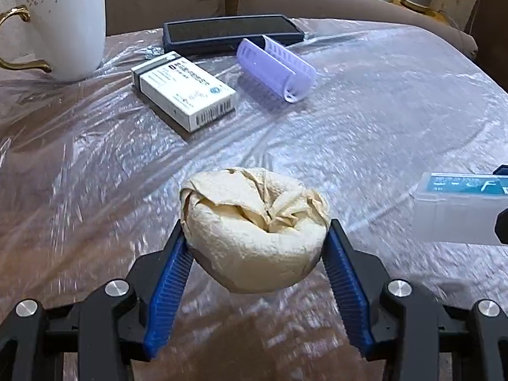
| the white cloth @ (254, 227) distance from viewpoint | 11 cm |
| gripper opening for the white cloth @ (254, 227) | 6 cm |
